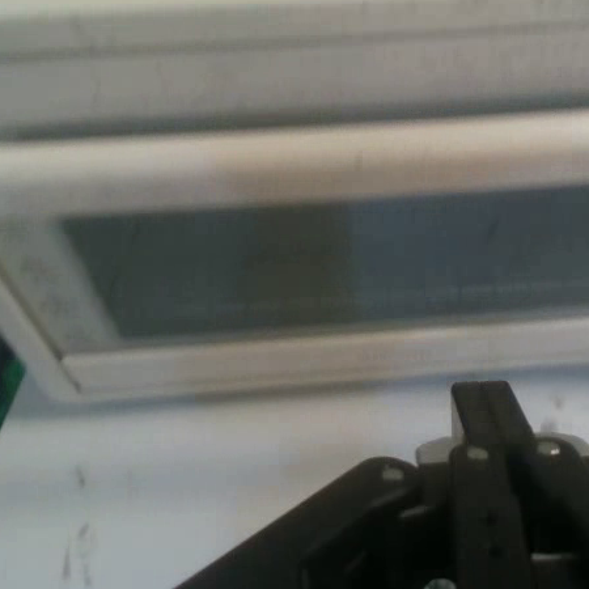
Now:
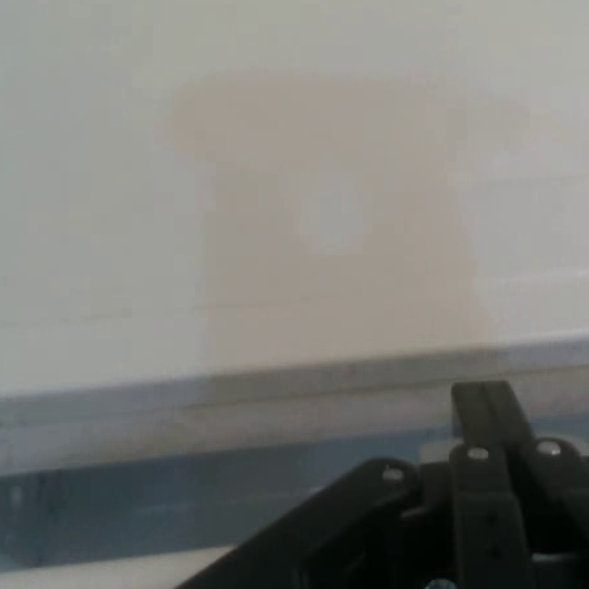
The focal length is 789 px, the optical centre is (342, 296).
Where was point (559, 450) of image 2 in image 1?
on the gripper
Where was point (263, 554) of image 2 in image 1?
on the gripper
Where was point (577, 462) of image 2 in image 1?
on the gripper
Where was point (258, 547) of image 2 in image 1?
on the gripper
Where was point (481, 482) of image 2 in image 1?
on the gripper
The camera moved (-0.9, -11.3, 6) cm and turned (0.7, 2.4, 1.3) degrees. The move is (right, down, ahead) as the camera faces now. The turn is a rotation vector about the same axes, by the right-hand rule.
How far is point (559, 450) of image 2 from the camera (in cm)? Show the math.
Match in image 1: it moves with the camera, so can't triangulate
Estimated depth ≈ 13.6 cm
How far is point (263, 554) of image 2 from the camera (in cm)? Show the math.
Match in image 1: it moves with the camera, so can't triangulate
Estimated depth ≈ 11.1 cm
